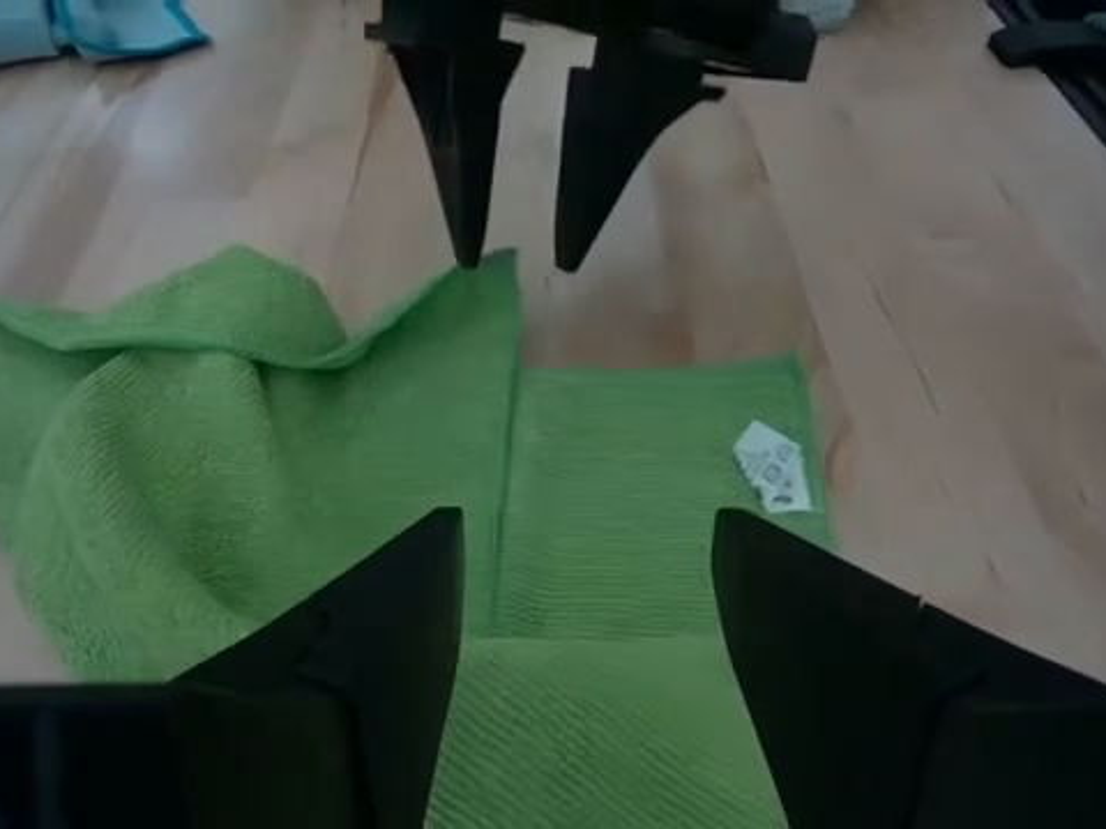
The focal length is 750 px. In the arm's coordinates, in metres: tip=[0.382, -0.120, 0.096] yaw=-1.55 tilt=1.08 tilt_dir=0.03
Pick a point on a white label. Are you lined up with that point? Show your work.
White label: at (773, 468)
Spot straight below the gripper: (596, 690)
Gap right in the image ≈ 0.060 m
Gap up in the image ≈ 0.086 m
Image right, in the arm's axes = (cos(yaw), sin(yaw)) = (cos(-1.55), sin(-1.55)) = (0.021, -1.000)
Image up, in the arm's axes = (-sin(yaw), cos(yaw)) = (1.000, 0.021)
Move = gap right × image right + gap up × image up = 0.060 × (0.021, -1.000) + 0.086 × (1.000, 0.021) = (0.087, -0.058) m
New position = tip + move = (0.382, -0.120) + (0.087, -0.058) = (0.469, -0.178) m
Length of the move = √(0.087² + (-0.058)²) = 0.105 m
Lined up (within 0.02 m)? 0.105 ≥ 0.02, so no
